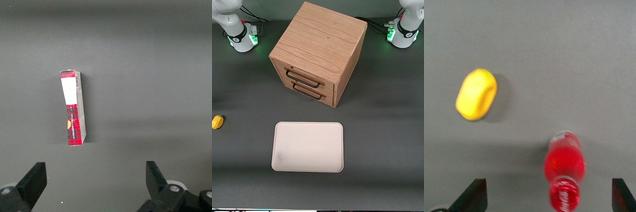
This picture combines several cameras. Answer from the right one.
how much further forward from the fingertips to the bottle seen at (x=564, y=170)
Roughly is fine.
Approx. 0.06 metres.

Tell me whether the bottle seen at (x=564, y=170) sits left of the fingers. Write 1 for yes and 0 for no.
0

